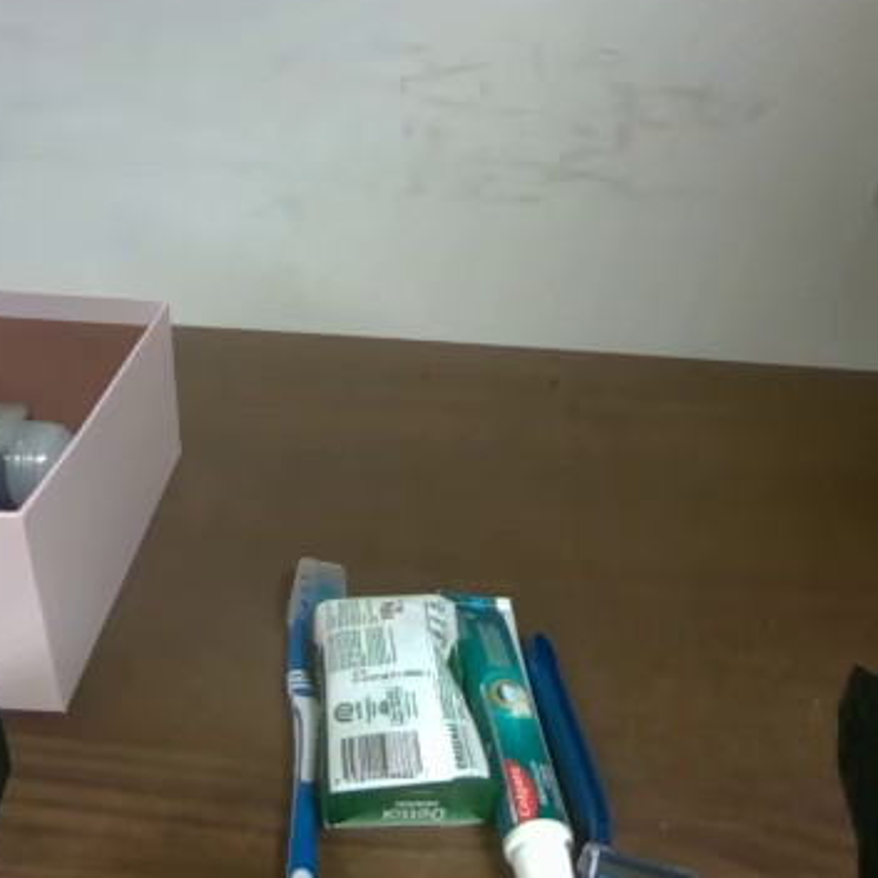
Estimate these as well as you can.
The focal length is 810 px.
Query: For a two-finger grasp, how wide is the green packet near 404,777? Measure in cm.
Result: about 4.8 centimetres
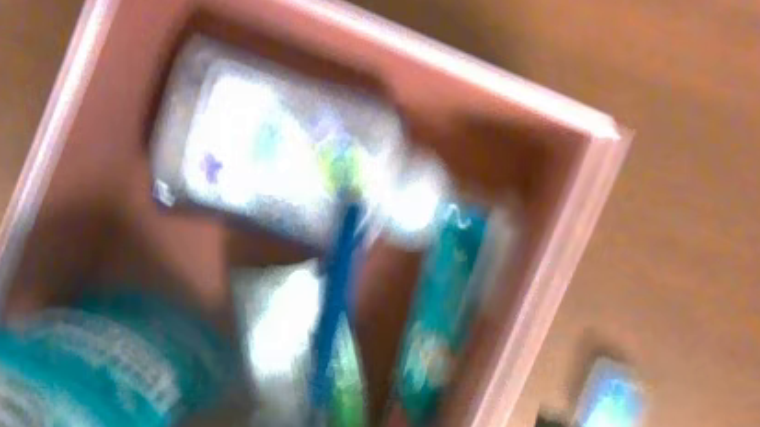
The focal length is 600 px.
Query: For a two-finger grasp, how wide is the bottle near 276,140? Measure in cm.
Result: about 6.9 centimetres
